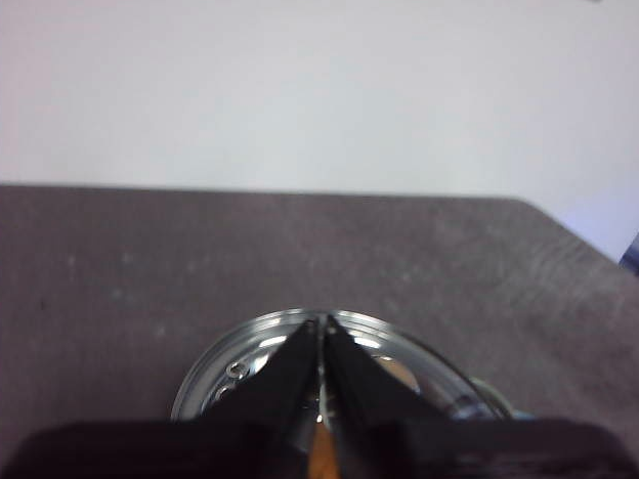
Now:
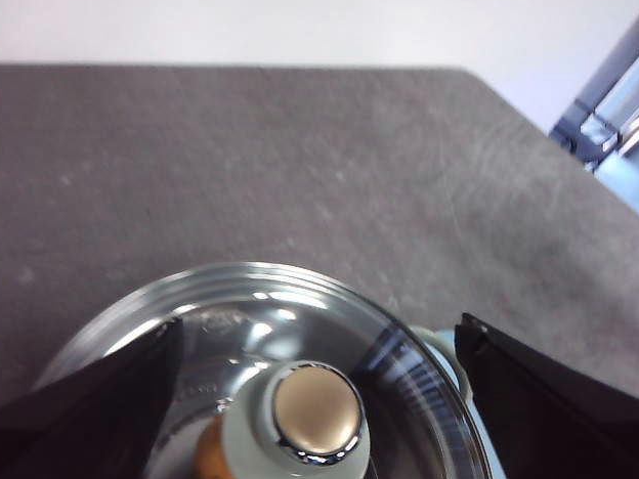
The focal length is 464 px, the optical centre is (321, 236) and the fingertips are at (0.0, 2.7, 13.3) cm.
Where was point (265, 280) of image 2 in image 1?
[345, 328]
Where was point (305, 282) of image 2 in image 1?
[377, 332]
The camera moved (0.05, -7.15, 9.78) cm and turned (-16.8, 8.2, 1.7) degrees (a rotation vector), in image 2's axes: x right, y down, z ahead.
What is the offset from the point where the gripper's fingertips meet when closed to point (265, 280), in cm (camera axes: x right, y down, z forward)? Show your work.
Match in image 1: (345, 328)
Lens distortion: small
With the camera's turn undone = (345, 328) rotated by (16.8, -8.2, -1.7) degrees = (279, 191)
Parallax in y = 191 - 280 = -89 px
Pixels from centre = 191 - 236 = -45 px
Depth = (focal length · move down - pixels from centre · move ahead) / parallax = (464 · (-7.15) - (-45) · 9.78) / (-89) = (-3317.6 - (-440.1)) / (-89) = -2877.5 / (-89) = 32.3 cm
Right of the camera = (x - centre x) · depth / focal length = (265 - 321) · 32.3 / 464 = -3.9 cm
Down from the camera = (y - centre y) · depth / focal length = (280 - 236) · 32.3 / 464 = 3.1 cm
Offset = (right, down, depth) - fingertips = (-3.9, 3.1, 32.3) - (0.0, 2.7, 13.3) = (-3.9, 0.4, 19.0) cm
Between the fingers? no
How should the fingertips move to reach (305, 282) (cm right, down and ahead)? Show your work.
Match in image 1: (377, 332)
Lens distortion: small
With the camera's turn undone = (377, 332) rotated by (16.8, -8.2, -1.7) degrees = (310, 193)
Parallax in y = 193 - 282 = -89 px
Pixels from centre = 193 - 236 = -43 px
Depth = (focal length · move down - pixels from centre · move ahead) / parallax = (464 · (-7.15) - (-43) · 9.78) / (-89) = (-3317.6 - (-420.54)) / (-89) = -2897.06 / (-89) = 32.6 cm
Right of the camera = (x - centre x) · depth / focal length = (305 - 321) · 32.6 / 464 = -1.1 cm
Down from the camera = (y - centre y) · depth / focal length = (282 - 236) · 32.6 / 464 = 3.2 cm
Offset = (right, down, depth) - fingertips = (-1.1, 3.2, 32.6) - (0.0, 2.7, 13.3) = (-1.1, 0.5, 19.3) cm
Between the fingers? no
